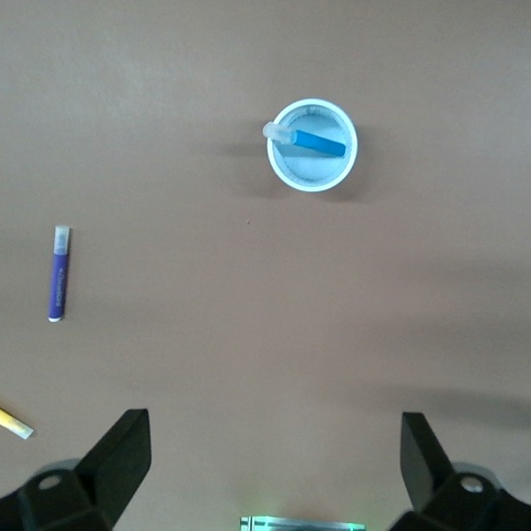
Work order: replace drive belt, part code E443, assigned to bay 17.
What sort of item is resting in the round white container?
Marker
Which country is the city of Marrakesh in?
Marrakesh is in Morocco.
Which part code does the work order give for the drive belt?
The part code for the drive belt is E443.
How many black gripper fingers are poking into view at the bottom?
Two fingers
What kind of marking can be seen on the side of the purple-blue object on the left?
It has small, pale lettering running along its length.
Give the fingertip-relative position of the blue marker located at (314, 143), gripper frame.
21 mm right, 157 mm up and 311 mm forward
